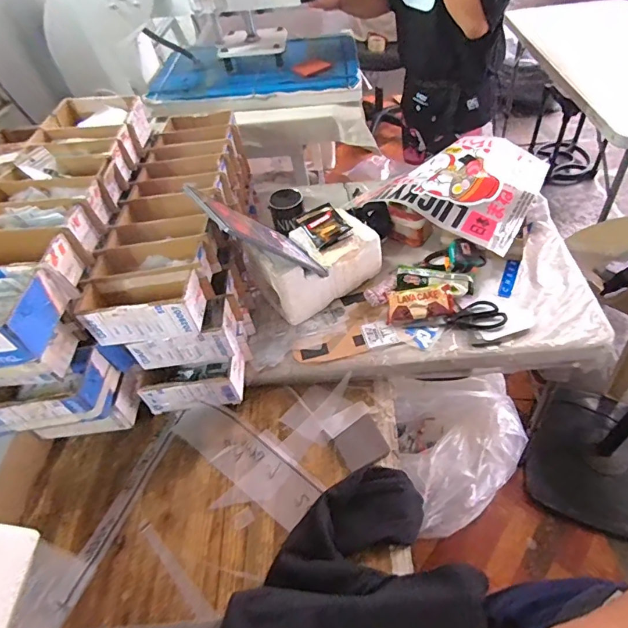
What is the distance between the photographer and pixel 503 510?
50.95 inches

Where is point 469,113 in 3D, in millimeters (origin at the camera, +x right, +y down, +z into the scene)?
(486, -628, 1307)

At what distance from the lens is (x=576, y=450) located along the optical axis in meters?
1.28

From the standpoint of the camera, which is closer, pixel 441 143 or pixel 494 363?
pixel 494 363

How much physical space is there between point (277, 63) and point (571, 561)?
1.63m

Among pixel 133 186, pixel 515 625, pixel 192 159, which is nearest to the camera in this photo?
pixel 515 625

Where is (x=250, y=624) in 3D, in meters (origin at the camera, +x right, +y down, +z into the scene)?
(-0.065, 0.331, 0.512)

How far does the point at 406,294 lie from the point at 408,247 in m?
0.19

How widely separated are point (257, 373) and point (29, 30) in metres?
1.09

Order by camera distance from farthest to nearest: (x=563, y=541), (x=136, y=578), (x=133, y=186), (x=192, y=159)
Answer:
1. (x=563, y=541)
2. (x=192, y=159)
3. (x=133, y=186)
4. (x=136, y=578)

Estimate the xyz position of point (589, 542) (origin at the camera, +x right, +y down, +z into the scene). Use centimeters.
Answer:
(78.1, 64.4, 122.2)

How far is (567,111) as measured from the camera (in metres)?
1.86

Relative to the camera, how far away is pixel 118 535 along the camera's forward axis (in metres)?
0.74

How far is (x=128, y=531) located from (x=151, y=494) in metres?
0.06

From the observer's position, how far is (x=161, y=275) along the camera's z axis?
2.304ft

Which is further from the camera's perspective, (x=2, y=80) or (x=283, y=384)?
(x=2, y=80)

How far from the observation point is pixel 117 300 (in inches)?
29.38

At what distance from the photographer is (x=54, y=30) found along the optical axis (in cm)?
114.4

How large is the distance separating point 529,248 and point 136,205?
819 millimetres

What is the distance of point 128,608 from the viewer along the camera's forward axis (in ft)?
2.22

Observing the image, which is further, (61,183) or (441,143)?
(441,143)

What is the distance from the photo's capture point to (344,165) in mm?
2782

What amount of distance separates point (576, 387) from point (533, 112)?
1.76 meters
